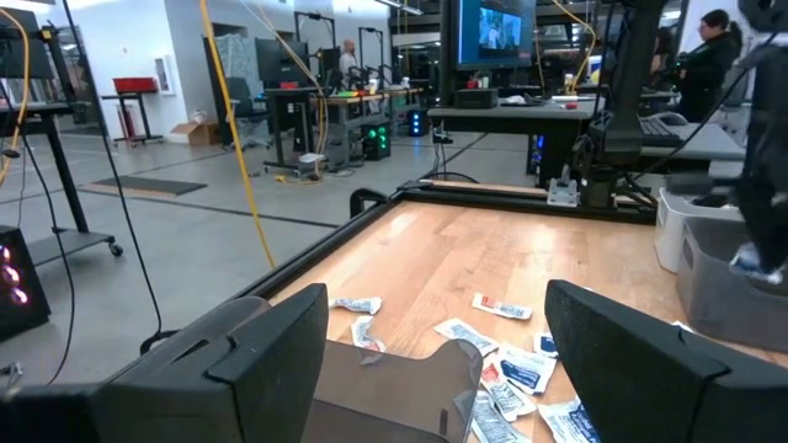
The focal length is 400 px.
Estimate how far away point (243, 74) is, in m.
4.490
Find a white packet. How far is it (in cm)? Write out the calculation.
Pixel: (456, 330)
Edges: (442, 323), (494, 349)
Size in pixels = sqrt((494 - 442)**2 + (349 - 323)**2) = 58 px
Physical size ~ 6.0 cm
Distance from the camera = focal length * physical size / size in pixels = 400 * 6.0 / 58 = 41.4 cm
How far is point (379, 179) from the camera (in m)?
4.247
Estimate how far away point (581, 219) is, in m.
0.688
